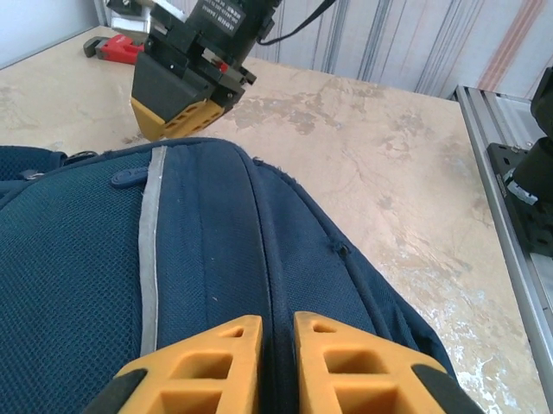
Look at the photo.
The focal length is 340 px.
camera to pixel (201, 66) distance pls
Report lengths in millimeters. A rough figure will do.
=> 263 mm.
Can you tell how far pixel (474, 31) is from the camera? Report lengths in millimeters. A rough figure will do.
=> 579 mm.
Ranking pixel (544, 259) and pixel (467, 387) by distance from the camera, which comes out farther?
=> Pixel (544, 259).
